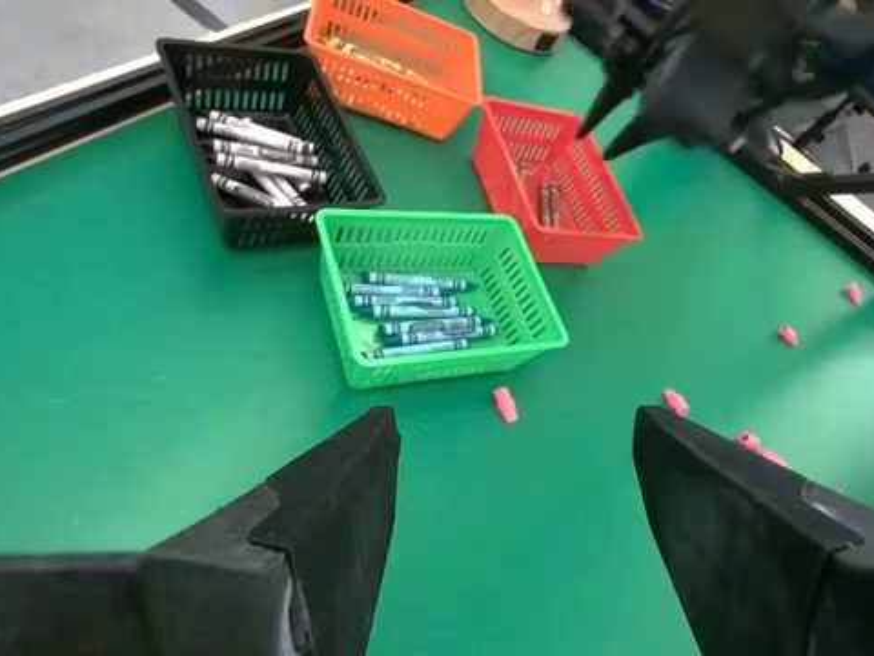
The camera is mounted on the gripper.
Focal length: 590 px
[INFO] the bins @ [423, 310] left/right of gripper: left
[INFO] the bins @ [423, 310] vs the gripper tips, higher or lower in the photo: higher
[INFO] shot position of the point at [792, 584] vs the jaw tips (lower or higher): lower
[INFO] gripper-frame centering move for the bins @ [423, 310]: 40 mm to the left and 76 mm down
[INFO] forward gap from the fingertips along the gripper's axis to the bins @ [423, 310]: 311 mm
